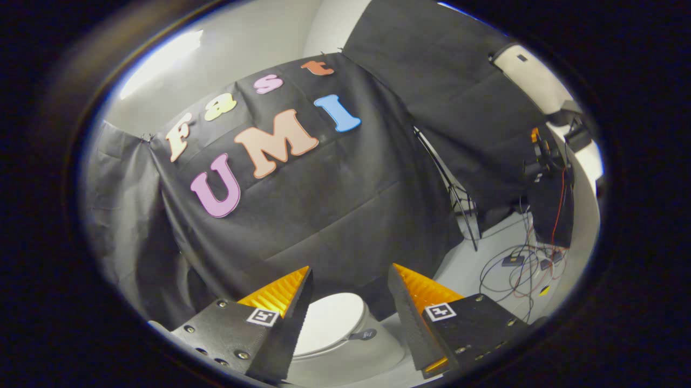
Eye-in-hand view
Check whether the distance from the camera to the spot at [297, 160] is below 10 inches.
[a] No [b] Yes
a

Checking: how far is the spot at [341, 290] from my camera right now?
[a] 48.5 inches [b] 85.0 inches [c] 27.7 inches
c

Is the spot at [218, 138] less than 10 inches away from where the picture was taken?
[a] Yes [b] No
b

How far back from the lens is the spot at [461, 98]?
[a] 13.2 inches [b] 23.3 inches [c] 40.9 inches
b

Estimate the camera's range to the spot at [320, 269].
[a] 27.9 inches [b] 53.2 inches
a

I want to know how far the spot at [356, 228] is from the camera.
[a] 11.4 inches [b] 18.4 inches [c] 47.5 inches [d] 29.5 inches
d

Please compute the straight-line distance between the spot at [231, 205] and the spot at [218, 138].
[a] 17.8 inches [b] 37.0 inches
a

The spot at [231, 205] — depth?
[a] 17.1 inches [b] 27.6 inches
b

